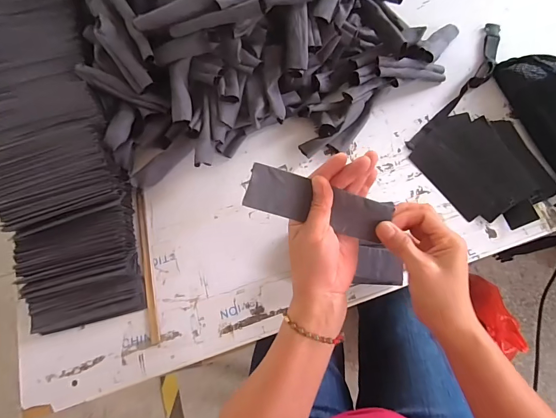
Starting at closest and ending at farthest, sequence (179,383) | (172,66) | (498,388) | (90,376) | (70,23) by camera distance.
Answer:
(498,388) → (90,376) → (172,66) → (70,23) → (179,383)

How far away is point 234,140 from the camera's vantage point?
2.082 ft

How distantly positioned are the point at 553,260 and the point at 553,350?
309 millimetres

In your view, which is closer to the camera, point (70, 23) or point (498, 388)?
point (498, 388)

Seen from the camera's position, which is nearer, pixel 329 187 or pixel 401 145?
pixel 329 187

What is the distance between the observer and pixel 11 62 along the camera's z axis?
614mm

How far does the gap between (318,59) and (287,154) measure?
0.594 feet

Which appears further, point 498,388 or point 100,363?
point 100,363

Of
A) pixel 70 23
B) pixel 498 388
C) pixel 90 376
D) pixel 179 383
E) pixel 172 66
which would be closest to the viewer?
pixel 498 388

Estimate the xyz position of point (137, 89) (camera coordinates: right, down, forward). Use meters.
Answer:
(-0.220, -0.193, 0.593)

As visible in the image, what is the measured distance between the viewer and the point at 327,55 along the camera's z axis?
62.3 cm

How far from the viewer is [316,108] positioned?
1.962 feet

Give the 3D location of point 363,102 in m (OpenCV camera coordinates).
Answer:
(0.151, -0.188, 0.606)

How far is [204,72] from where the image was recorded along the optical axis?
58.8 cm

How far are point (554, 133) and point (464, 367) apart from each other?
0.46m

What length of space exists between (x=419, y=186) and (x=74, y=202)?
0.53 m

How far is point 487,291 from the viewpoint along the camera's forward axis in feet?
3.21

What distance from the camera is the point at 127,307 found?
555 mm

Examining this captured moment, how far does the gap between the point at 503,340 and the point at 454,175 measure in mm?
563

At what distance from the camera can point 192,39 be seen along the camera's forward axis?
578mm

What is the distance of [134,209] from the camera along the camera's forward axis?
61.6 cm

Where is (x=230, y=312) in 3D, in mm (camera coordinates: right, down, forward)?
(-68, 153, 543)

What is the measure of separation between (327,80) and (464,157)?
0.895 ft
